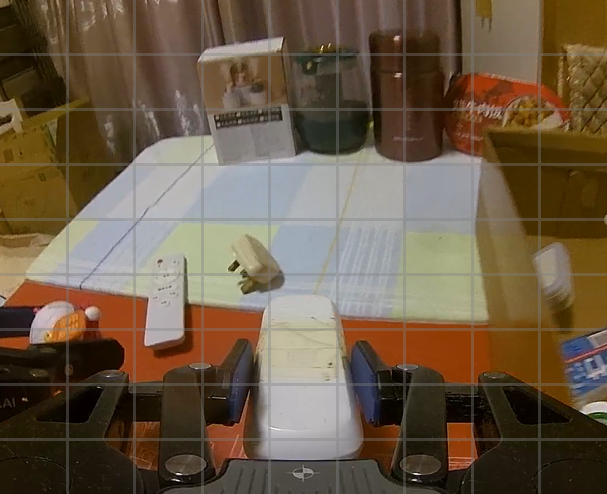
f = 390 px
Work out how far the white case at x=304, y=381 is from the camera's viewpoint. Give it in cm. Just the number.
12.4
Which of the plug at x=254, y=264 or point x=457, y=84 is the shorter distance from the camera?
plug at x=254, y=264
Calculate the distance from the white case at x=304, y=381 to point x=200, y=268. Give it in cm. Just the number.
34.1
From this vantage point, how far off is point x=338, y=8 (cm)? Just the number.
125.2
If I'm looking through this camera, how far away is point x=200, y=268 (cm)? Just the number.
44.4
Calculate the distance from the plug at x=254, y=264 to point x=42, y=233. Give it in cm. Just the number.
115.7
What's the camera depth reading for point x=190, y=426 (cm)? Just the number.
7.0
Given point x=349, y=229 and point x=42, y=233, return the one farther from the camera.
point x=42, y=233
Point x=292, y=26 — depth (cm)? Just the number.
134.8
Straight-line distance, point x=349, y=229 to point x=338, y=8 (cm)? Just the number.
114.5
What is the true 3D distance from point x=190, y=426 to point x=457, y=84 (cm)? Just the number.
62.6
